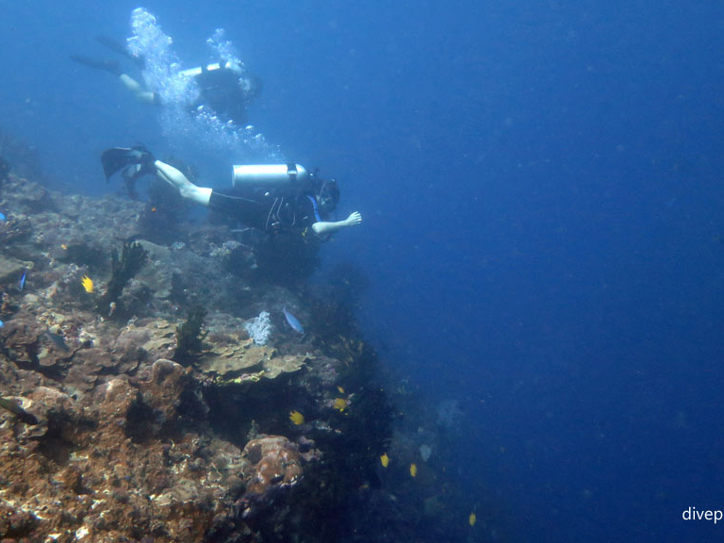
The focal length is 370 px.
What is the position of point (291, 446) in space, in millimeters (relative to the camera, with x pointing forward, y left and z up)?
(4908, 986, -2381)

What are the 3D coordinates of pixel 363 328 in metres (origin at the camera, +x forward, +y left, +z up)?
(22.15, 0.08, -3.44)

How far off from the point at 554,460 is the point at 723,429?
69162 millimetres

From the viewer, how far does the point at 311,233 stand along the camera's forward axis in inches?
423

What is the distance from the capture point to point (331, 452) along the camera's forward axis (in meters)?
5.53

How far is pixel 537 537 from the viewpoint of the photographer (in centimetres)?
1903

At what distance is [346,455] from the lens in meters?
5.73

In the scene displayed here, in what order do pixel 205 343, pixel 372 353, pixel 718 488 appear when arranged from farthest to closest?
pixel 718 488 → pixel 372 353 → pixel 205 343

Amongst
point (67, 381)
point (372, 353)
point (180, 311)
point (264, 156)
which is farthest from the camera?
point (264, 156)

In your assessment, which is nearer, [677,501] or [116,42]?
[116,42]

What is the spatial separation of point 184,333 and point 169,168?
5.75 metres

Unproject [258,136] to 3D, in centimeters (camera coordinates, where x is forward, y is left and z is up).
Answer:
(2765, 814, 1043)

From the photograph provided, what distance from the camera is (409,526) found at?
8019 millimetres

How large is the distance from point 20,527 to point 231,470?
6.95 ft

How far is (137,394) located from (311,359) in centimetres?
429

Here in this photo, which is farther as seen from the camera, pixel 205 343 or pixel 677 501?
pixel 677 501

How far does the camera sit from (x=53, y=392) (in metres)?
3.52

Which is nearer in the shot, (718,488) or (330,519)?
(330,519)

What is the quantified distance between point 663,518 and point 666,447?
29.1 m

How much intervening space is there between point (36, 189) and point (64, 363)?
1263 cm

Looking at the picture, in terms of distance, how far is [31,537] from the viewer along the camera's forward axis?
90.3 inches

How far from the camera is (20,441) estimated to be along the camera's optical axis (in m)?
2.87

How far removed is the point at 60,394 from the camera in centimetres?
355
